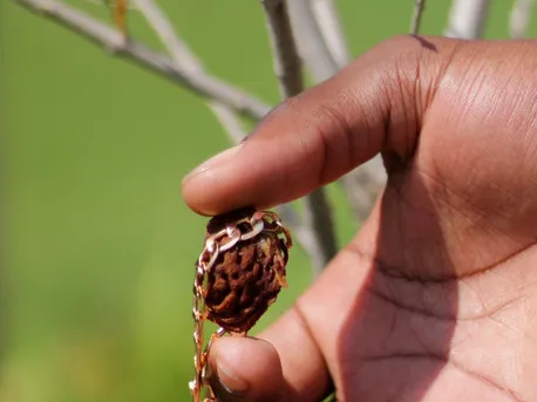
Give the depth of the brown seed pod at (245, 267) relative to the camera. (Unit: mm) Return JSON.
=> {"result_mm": 312}
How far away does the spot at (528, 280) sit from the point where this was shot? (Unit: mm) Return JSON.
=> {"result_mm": 355}
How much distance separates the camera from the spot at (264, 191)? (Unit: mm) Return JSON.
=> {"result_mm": 314}
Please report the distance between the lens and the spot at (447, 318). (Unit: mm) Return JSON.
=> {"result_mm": 358}
